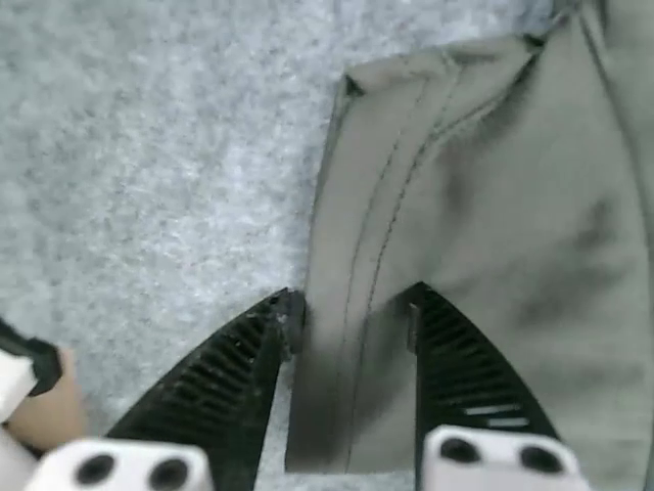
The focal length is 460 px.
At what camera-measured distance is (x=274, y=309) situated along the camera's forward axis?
117 millimetres

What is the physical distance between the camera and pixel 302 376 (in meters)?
0.127

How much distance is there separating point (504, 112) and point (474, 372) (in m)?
0.054

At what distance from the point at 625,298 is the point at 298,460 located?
0.325 feet

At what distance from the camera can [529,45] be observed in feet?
0.314

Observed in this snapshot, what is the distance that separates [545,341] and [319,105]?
82mm

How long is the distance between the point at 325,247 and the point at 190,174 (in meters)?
0.036

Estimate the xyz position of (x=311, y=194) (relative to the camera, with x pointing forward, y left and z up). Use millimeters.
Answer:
(112, 3, 11)

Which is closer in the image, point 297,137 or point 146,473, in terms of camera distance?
point 146,473

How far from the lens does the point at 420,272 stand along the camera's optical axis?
4.52 inches

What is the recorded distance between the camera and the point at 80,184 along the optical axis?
4.37 inches

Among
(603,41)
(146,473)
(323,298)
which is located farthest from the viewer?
(323,298)

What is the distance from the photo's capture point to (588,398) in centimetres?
12.4

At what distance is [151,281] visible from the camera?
124 millimetres

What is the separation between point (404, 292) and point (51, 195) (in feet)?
0.292

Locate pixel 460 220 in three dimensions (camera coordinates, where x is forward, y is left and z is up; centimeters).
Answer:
(10.9, -3.3, 0.4)

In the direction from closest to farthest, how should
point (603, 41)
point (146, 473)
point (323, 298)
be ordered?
point (146, 473)
point (603, 41)
point (323, 298)

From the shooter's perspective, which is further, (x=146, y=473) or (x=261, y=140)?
(x=261, y=140)

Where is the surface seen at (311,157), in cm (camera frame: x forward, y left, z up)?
(10.8, 0.2, 1.9)

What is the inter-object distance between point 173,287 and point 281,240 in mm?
33

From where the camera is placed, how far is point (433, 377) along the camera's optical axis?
89 mm

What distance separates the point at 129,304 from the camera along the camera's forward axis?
0.417 ft

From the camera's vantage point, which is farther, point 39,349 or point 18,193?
point 39,349
